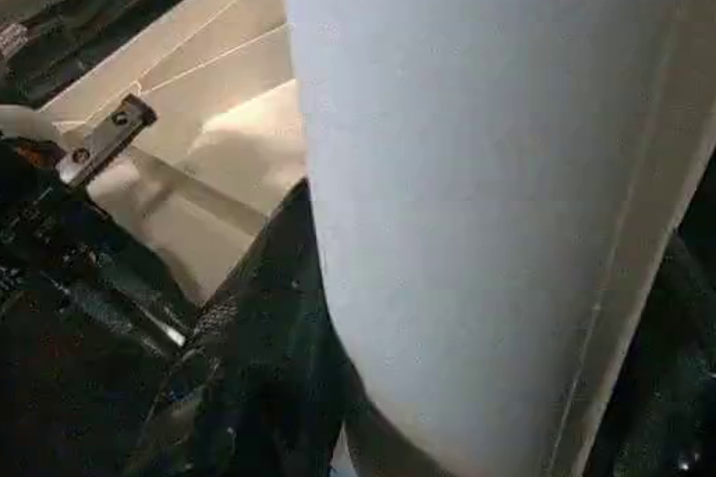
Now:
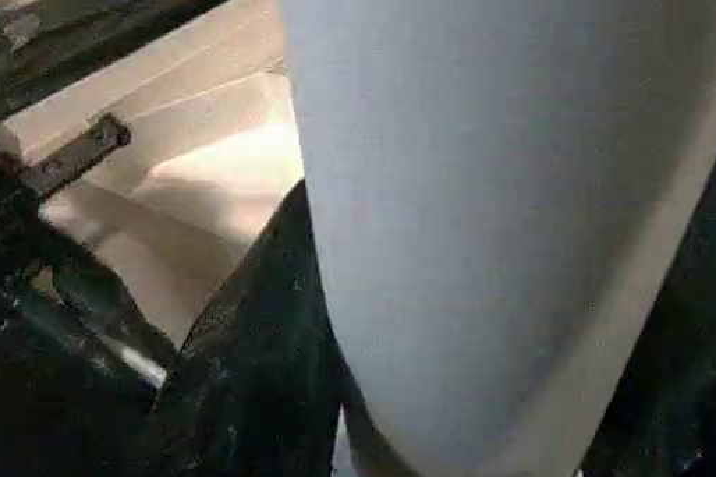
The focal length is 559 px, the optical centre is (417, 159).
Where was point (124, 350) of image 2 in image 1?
[168, 331]
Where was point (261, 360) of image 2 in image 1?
on the gripper
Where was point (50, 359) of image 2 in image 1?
[105, 336]
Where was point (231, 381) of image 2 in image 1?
on the gripper
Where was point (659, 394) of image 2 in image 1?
on the gripper
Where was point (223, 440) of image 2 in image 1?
on the gripper
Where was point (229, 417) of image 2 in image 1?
on the gripper
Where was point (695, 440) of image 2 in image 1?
on the gripper
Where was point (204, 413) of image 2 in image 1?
on the gripper
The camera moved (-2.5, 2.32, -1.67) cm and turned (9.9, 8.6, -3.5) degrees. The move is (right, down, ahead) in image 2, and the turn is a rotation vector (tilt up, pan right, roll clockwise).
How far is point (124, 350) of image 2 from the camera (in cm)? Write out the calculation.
Same point in image 1: (168, 331)
Lens distortion: small
With the camera's turn undone = (168, 331) rotated by (-9.9, -8.6, 3.5) degrees = (20, 444)
Shift in x = 20 - 124 = -104 px
Pixels from centre = 20 - 417 = -397 px
Depth = (focal length * move right - pixels from centre * move ahead) / shift = (559 * (-2.5) - (-397) * (-1.67)) / (-104) = (-1397.5 - 662.99) / (-104) = -2060.49 / (-104) = 19.8 cm
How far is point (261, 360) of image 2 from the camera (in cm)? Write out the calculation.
Same point in image 1: it moves with the camera, so can't triangulate
Depth by eye: about 5.9 cm
